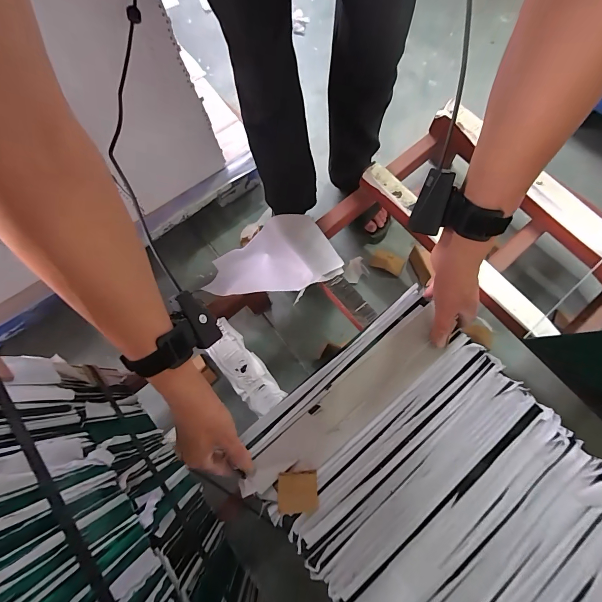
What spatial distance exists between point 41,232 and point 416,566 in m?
0.52

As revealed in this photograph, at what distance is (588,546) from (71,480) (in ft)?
2.03

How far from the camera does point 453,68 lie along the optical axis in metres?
1.21

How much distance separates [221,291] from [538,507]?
2.273ft

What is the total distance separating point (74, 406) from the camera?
0.43 metres

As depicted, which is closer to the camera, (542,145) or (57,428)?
(542,145)

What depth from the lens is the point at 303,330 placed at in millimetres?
880

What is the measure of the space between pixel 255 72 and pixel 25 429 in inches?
22.40

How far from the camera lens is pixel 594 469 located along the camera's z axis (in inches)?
16.17

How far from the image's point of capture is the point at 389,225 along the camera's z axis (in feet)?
3.12

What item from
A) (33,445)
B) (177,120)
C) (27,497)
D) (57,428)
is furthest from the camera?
(177,120)

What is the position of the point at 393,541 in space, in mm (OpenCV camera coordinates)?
(113, 293, 385)

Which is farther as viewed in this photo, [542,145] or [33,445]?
[33,445]

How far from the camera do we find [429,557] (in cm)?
39.0

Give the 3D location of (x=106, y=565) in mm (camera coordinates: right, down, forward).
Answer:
(-190, 260, 310)

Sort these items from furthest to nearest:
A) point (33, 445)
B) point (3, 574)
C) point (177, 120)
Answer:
point (177, 120) → point (33, 445) → point (3, 574)

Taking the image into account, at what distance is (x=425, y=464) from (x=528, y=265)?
0.69 metres

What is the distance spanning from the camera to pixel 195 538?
0.47 metres

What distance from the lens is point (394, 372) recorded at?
444 millimetres

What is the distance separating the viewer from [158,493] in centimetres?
45.8

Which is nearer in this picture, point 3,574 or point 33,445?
point 3,574

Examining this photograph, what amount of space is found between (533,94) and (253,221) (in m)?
0.81

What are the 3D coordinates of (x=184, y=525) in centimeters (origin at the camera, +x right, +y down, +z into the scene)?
(-17.2, 33.2, 46.8)
